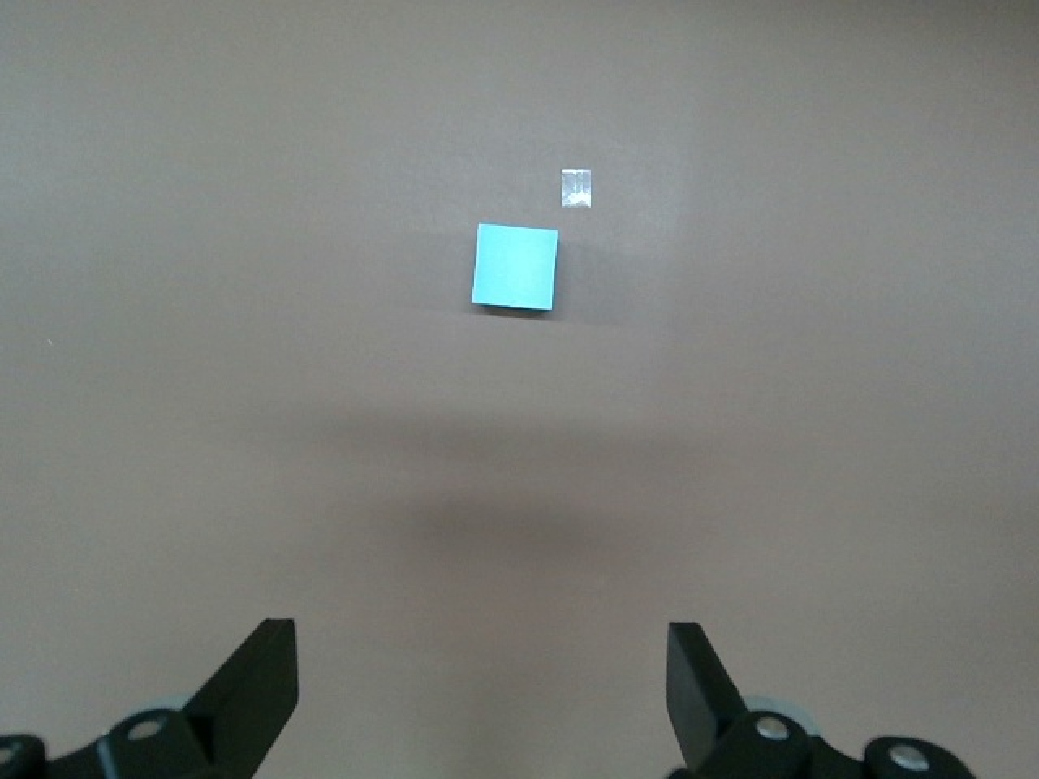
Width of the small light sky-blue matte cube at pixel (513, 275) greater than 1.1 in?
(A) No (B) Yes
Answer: B
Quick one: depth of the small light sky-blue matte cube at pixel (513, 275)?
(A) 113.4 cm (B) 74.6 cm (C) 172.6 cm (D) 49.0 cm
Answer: D
